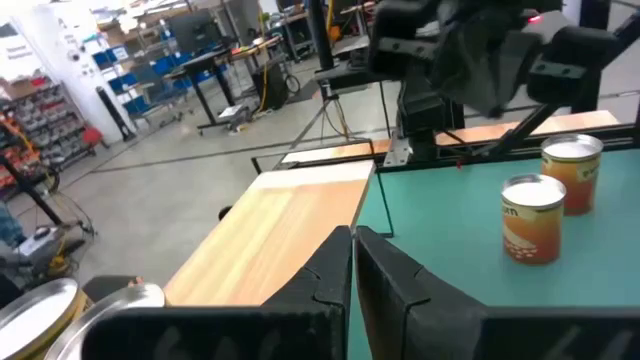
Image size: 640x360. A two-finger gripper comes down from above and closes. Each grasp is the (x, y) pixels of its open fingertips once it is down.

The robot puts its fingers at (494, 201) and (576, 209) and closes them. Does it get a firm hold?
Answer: Yes

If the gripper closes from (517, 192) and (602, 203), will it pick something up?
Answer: No

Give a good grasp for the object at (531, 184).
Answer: [[493, 207], [574, 211]]

